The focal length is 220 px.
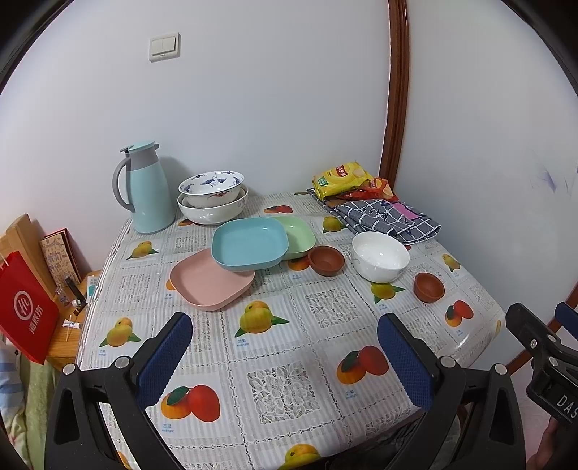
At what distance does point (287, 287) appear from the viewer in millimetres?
400

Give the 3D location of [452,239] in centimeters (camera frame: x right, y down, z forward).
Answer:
(56.2, -4.0, 59.4)

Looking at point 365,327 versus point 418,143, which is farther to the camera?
point 418,143

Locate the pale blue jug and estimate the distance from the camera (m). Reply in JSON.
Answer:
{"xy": [148, 188], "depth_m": 0.467}

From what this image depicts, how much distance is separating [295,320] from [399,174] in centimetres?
76.0

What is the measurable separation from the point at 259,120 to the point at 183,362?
0.650 meters

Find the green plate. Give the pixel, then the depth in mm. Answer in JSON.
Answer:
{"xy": [297, 235], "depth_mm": 531}

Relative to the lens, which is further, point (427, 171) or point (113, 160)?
point (427, 171)

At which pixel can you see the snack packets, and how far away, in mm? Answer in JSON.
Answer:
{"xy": [346, 181], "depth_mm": 637}

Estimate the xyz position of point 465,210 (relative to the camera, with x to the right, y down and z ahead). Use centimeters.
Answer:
(56.5, -13.0, 51.7)

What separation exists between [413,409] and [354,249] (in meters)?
0.298

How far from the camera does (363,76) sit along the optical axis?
57.5 centimetres

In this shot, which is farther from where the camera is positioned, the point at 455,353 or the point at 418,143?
the point at 418,143

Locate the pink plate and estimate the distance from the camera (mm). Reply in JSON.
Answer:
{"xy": [209, 286], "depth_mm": 385}

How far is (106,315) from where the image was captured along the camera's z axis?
30.4 centimetres

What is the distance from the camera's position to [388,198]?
64.3 centimetres

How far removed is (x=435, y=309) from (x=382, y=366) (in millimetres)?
179

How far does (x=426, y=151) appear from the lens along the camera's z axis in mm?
613

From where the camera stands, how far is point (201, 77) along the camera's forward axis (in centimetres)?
45.5

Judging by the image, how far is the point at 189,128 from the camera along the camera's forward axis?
0.534 m

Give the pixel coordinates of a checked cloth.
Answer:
(386,217)

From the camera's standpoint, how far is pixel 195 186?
1.945 feet

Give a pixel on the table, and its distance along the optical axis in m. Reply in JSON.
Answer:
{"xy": [289, 380], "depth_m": 0.261}
